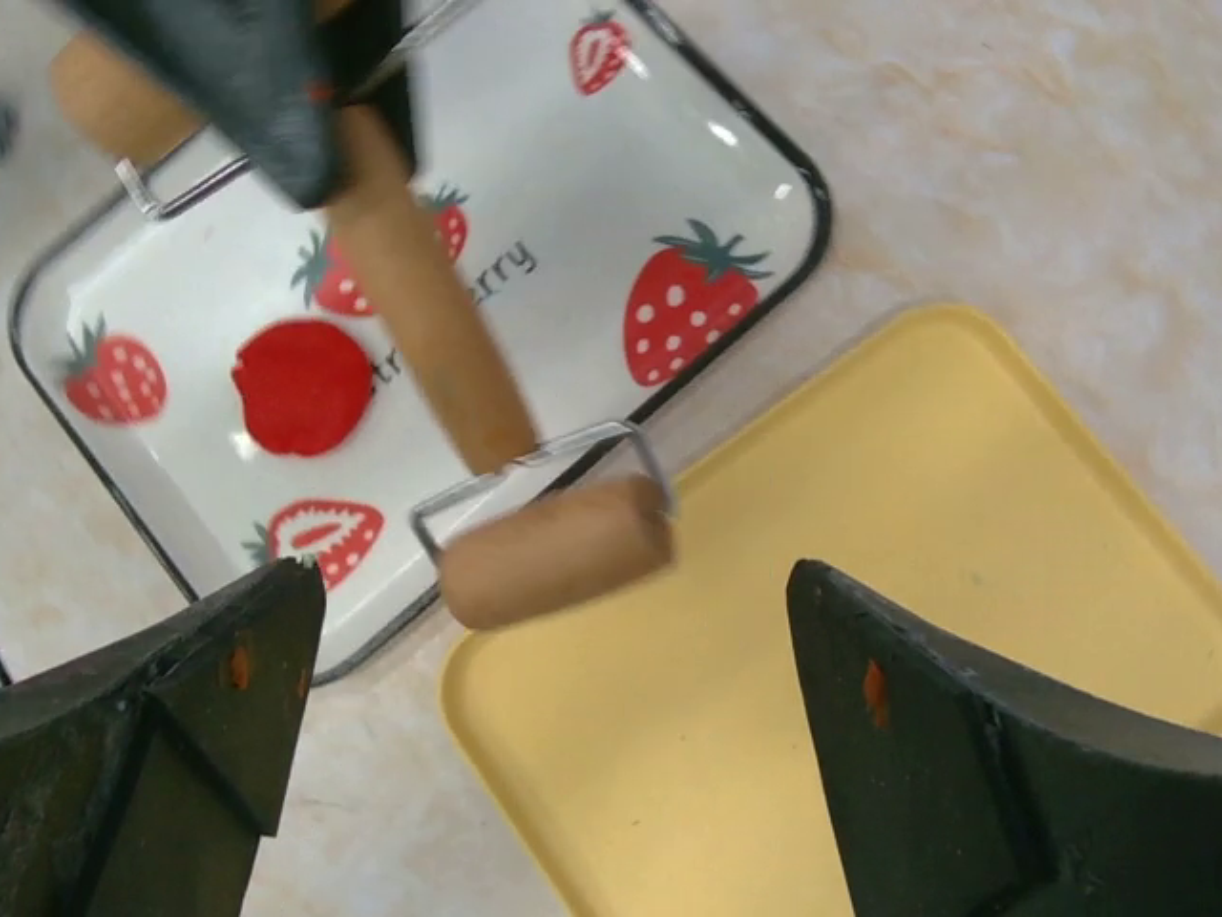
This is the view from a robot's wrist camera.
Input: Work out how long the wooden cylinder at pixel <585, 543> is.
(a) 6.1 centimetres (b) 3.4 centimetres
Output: (a) 6.1 centimetres
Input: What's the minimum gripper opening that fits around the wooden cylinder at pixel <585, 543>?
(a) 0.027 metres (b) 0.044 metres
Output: (a) 0.027 metres
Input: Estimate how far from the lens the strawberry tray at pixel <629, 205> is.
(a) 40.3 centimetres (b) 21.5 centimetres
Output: (a) 40.3 centimetres
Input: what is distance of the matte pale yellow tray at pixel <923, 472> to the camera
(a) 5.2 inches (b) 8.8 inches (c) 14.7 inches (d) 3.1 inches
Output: (c) 14.7 inches
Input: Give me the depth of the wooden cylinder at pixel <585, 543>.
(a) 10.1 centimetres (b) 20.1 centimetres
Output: (b) 20.1 centimetres
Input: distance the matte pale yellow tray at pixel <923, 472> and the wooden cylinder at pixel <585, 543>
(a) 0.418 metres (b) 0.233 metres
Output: (b) 0.233 metres
